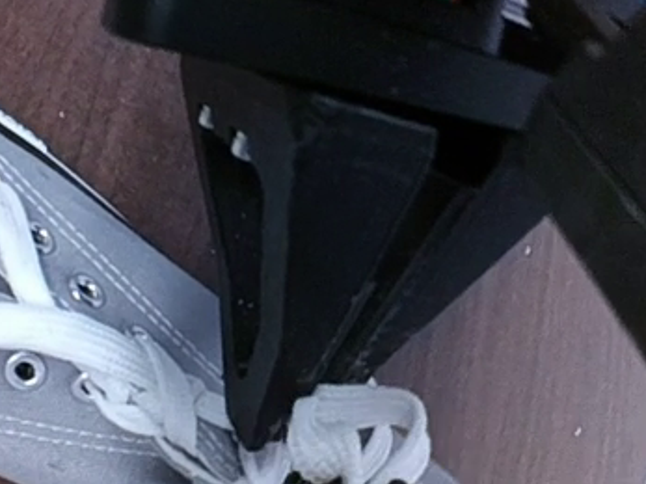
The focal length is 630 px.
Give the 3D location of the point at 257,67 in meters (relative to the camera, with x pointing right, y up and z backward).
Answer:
(-0.007, 0.019, -0.067)

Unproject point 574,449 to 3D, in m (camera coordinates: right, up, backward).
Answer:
(0.153, -0.132, -0.358)

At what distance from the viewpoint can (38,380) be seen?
13.0cm

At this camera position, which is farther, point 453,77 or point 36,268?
point 36,268

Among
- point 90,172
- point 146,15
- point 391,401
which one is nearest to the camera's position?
point 146,15

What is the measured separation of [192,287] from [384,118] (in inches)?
4.04

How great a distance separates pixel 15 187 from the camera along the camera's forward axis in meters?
0.134

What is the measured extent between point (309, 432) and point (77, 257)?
0.069 meters

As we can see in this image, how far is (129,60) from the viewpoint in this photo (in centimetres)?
20.3

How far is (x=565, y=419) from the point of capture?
1.165ft

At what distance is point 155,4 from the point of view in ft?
0.195

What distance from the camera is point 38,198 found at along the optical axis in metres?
0.138

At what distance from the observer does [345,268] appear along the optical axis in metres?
0.092

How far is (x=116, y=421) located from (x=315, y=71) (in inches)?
3.60

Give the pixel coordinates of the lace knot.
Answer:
[369,429]

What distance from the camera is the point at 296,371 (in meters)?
0.106

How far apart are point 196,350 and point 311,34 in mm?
102
